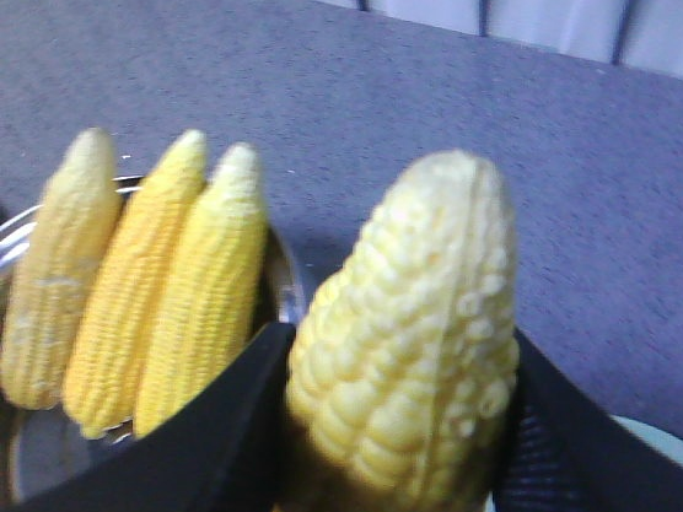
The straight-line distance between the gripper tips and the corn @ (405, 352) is 3.6 cm.
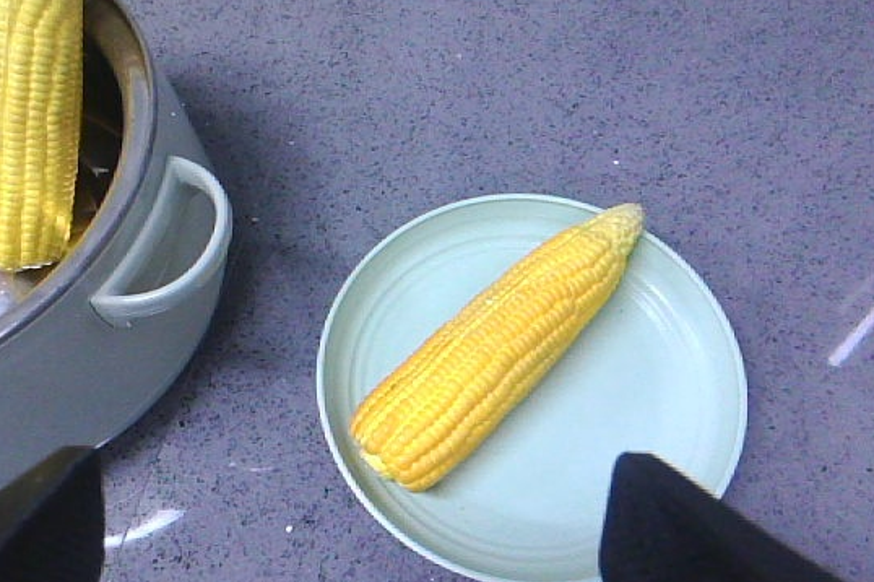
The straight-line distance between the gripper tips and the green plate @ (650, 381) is 30.3 cm.
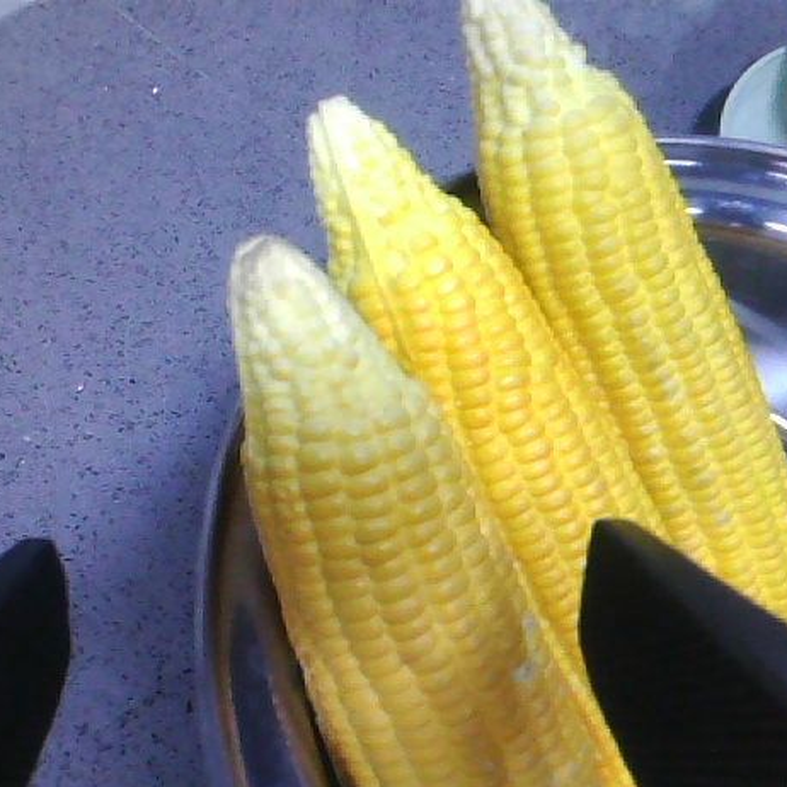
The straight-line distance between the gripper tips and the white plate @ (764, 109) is 40.0 cm.
